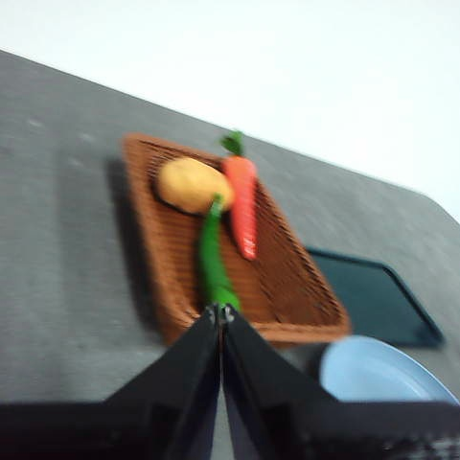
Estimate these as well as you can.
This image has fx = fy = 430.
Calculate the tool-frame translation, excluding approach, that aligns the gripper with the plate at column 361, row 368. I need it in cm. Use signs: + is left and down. -15.2, 23.3
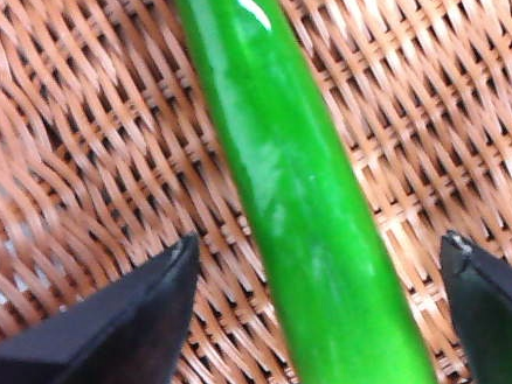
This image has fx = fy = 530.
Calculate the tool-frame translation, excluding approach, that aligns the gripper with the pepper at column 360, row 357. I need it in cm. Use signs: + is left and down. -0.9, 1.9
